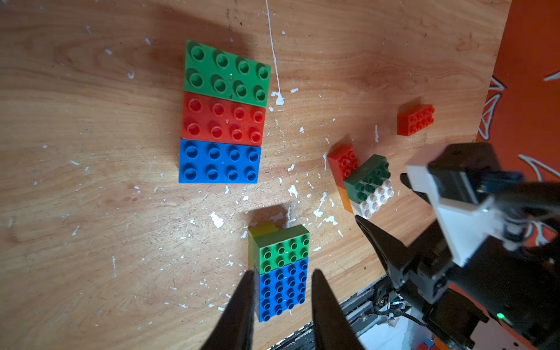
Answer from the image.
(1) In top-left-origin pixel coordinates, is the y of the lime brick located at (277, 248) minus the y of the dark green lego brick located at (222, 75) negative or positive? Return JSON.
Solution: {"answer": "positive"}
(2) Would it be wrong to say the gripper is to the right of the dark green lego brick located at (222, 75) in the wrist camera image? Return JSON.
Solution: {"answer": "no"}
